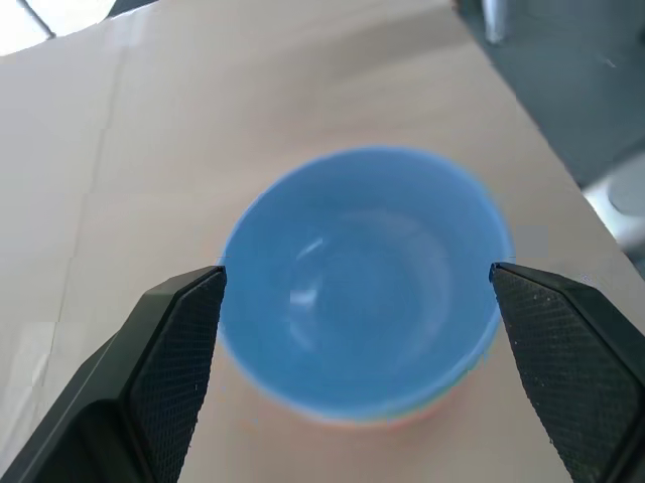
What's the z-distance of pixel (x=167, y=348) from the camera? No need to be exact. 7 cm, roughly.
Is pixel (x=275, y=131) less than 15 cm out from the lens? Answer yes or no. no
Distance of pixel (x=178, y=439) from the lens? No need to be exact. Maybe 7 cm.
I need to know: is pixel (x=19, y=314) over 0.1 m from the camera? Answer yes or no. yes
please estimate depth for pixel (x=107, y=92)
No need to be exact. The camera is 47 cm from pixel (x=107, y=92).
